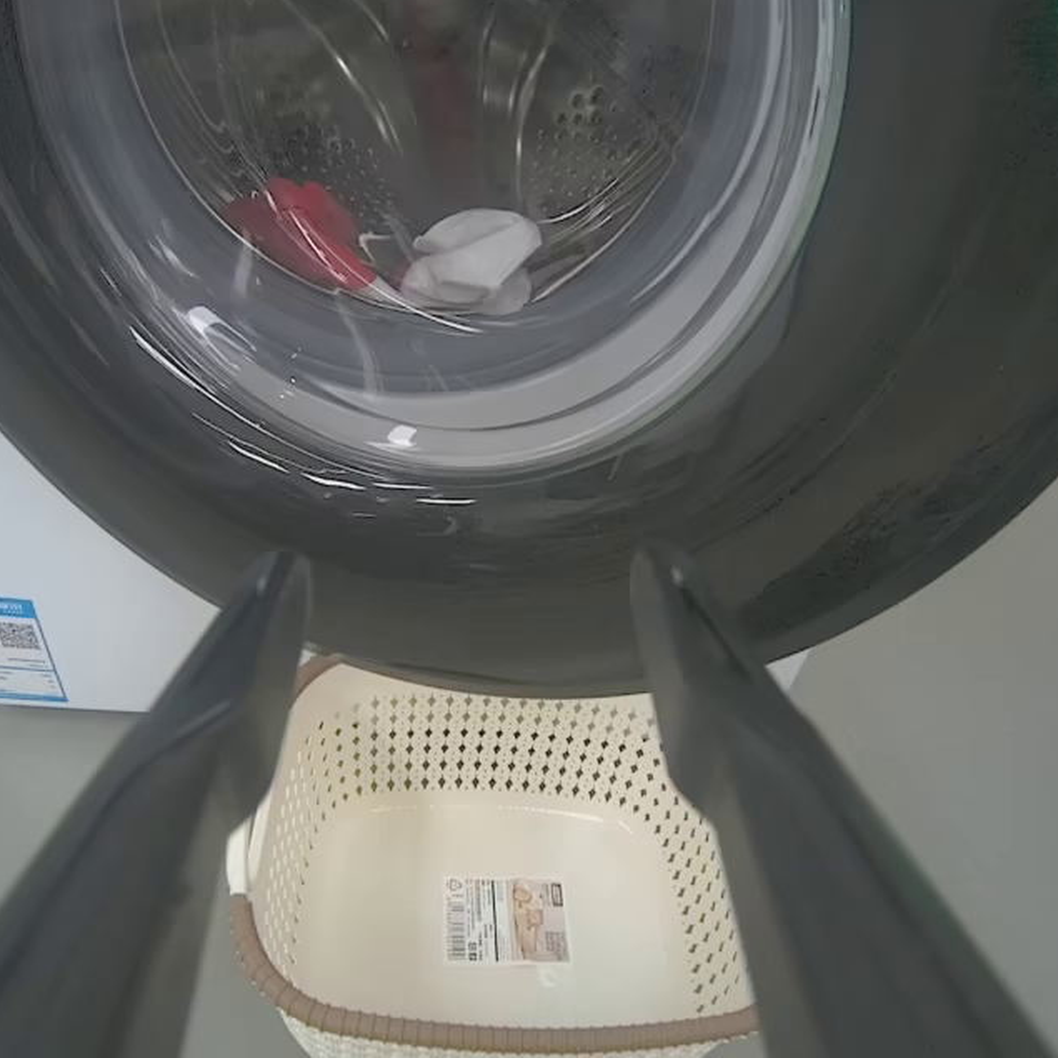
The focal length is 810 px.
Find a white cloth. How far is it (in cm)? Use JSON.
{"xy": [472, 259], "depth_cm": 48.6}
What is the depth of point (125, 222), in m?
0.40
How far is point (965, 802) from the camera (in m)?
0.66
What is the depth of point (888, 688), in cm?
74.7
